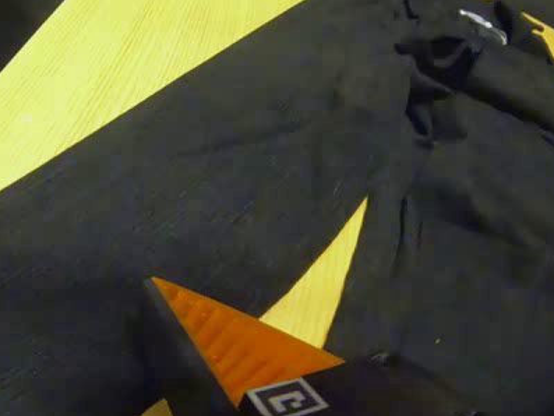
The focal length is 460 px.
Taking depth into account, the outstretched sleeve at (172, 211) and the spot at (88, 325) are 6.6 cm apart.
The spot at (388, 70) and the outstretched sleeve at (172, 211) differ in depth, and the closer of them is the outstretched sleeve at (172, 211).
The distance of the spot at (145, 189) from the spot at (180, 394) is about 11.1 cm.
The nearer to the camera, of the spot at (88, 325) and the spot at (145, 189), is the spot at (88, 325).
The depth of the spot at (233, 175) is 21.0 cm.
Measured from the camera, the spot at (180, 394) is 10.9 cm away.
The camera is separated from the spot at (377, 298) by 20.9 cm.
